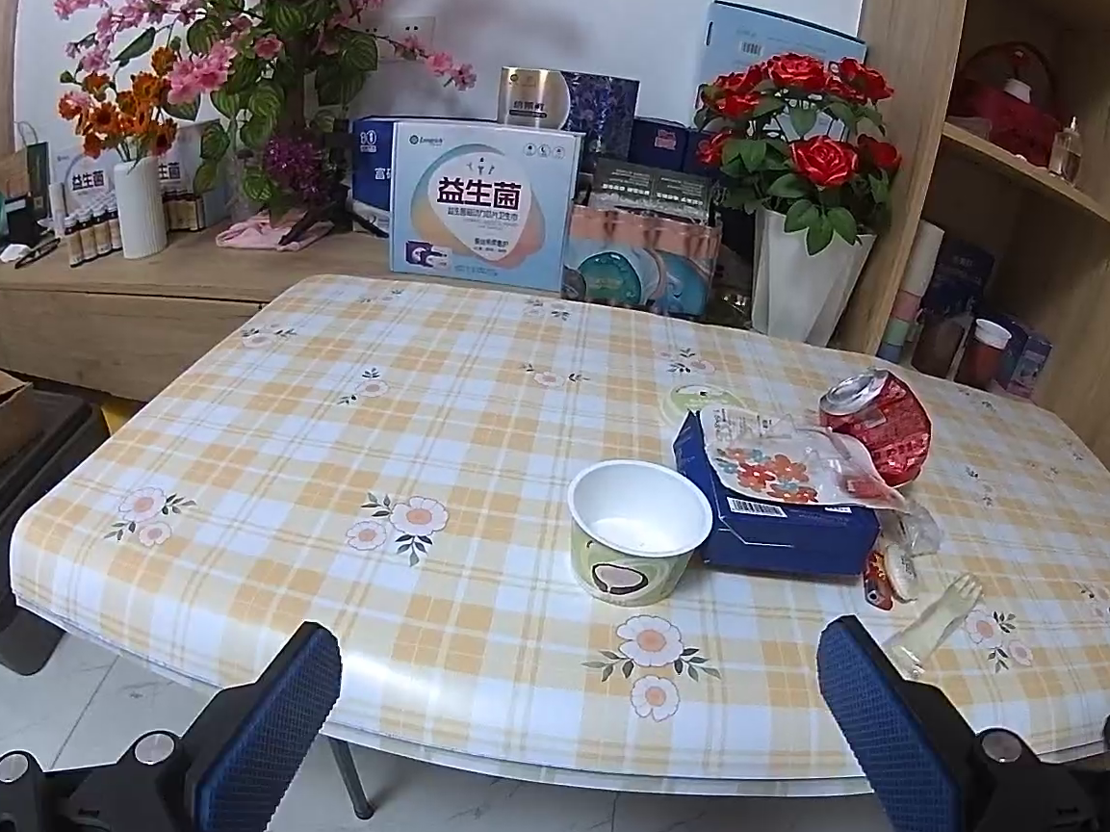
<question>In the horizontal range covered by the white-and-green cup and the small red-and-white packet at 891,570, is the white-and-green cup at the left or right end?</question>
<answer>left</answer>
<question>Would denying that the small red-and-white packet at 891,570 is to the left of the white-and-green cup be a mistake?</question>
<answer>no</answer>
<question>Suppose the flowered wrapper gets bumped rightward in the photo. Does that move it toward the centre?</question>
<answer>no</answer>
